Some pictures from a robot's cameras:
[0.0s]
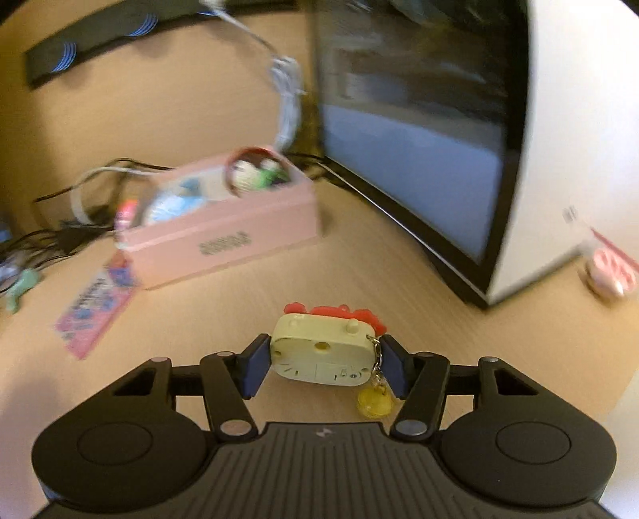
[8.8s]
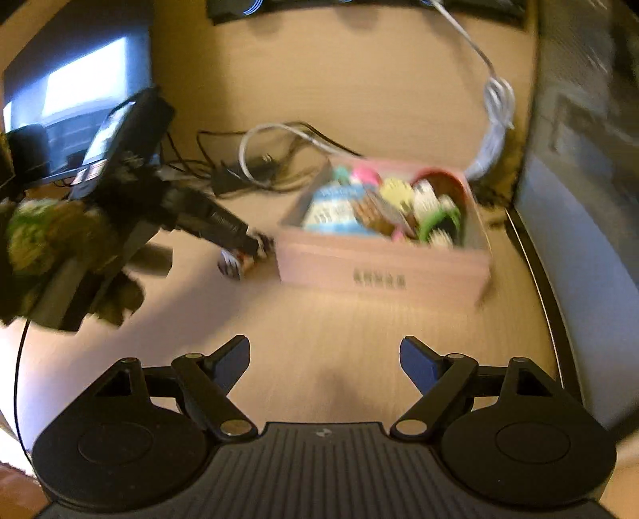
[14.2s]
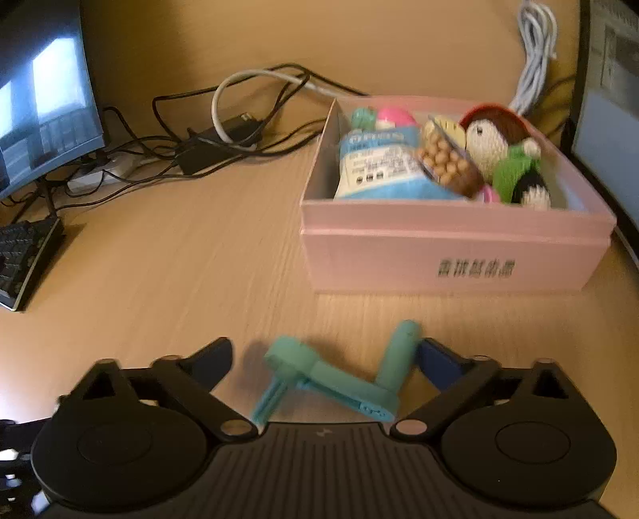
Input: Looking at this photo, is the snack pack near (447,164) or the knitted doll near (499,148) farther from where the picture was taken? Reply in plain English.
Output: Checking the snack pack near (447,164) against the knitted doll near (499,148), the farther from the camera turns out to be the knitted doll.
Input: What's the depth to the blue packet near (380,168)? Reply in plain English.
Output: Measured from the camera, the blue packet near (380,168) is 7.1 inches away.
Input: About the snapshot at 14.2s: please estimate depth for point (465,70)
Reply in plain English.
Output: The distance between the lens and point (465,70) is 11.1 inches.
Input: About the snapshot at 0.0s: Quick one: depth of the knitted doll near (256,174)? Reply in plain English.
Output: From the look of it, the knitted doll near (256,174) is 13.8 inches from the camera.
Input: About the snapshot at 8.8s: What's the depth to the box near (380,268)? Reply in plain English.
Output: Along the camera's viewing axis, the box near (380,268) is 10.5 inches out.
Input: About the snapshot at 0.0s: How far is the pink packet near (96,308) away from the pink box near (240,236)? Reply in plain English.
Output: Going straight from the pink packet near (96,308) to the pink box near (240,236) covers 6.6 inches.
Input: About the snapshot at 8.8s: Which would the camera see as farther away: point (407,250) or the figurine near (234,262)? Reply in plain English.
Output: Of the pair point (407,250) and the figurine near (234,262), the one farther out is the figurine near (234,262).
